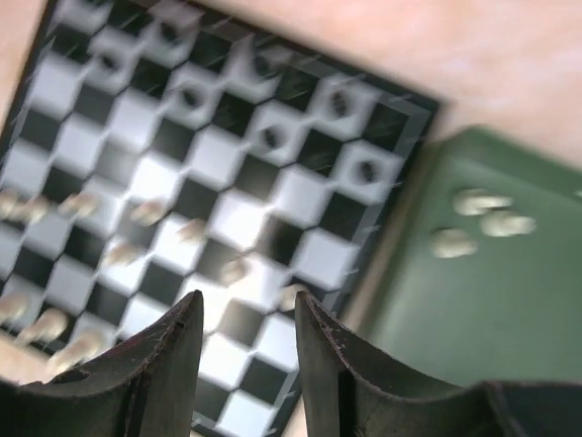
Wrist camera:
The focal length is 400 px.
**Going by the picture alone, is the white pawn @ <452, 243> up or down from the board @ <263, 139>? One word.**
down

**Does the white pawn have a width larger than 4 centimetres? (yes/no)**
no

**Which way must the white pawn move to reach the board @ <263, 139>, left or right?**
left

